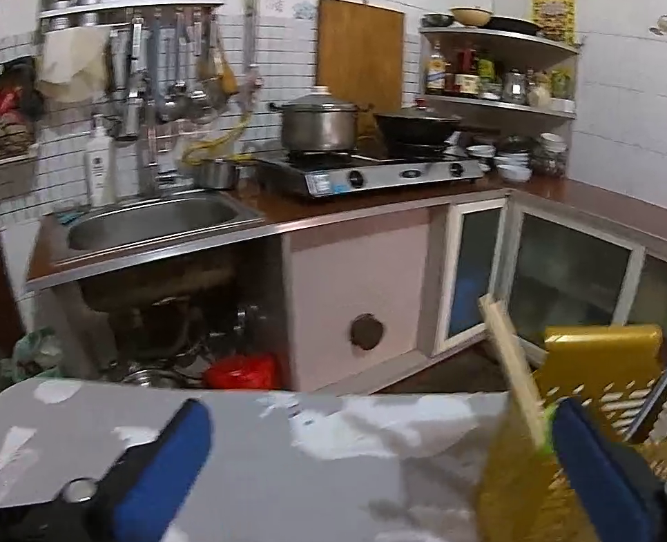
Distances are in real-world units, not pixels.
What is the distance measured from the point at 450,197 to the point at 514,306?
0.587m

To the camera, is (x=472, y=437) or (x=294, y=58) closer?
(x=472, y=437)

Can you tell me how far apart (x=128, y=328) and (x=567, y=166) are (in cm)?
199.5

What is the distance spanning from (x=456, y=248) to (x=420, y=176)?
28.6 centimetres

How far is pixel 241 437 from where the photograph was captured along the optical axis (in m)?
0.374

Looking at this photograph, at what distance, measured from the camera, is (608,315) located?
4.021ft

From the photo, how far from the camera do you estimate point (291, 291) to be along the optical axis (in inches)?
42.82

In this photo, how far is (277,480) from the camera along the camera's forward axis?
0.329 meters

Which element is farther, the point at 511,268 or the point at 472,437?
the point at 511,268

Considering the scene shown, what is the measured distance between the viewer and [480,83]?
1.674m

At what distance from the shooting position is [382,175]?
1.204m

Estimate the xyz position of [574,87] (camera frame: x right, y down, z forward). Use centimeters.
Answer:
(108.7, -86.9, 161.4)

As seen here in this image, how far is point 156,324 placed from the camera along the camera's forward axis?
1.301 meters

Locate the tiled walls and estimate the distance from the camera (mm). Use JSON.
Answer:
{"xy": [656, 53], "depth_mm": 1229}

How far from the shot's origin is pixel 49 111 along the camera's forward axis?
3.398 ft

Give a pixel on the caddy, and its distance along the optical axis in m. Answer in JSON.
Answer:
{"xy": [538, 509], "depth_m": 0.215}

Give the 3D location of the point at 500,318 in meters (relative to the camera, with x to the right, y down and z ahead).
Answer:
(0.107, 0.030, 0.259)

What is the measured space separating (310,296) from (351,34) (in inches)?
41.62

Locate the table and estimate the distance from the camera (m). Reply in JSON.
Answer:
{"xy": [311, 536], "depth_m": 0.279}
